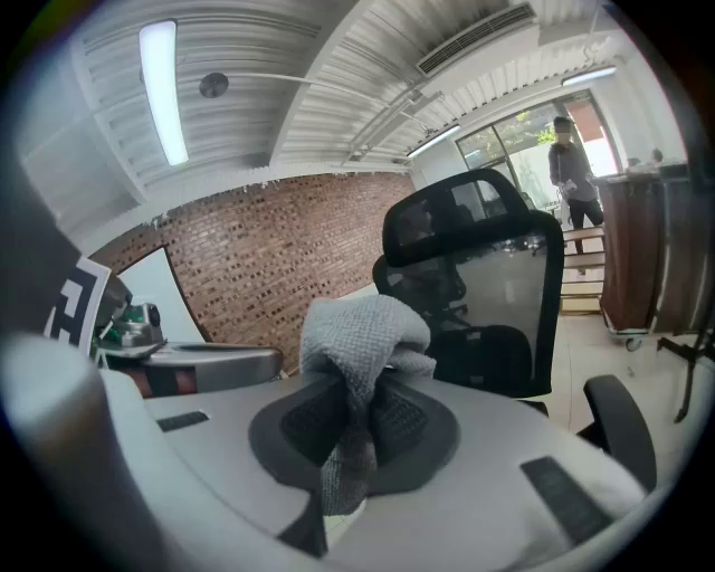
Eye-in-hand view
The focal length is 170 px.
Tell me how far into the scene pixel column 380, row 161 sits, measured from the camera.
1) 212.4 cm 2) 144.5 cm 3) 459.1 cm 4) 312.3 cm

4

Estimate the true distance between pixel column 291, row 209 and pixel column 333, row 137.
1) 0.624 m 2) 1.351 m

2

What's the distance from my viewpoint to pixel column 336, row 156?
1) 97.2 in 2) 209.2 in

1

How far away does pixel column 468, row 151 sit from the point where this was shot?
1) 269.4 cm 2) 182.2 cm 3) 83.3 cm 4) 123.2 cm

1

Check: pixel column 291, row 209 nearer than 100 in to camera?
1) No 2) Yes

2

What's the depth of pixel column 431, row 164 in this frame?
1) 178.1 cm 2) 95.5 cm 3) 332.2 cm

3

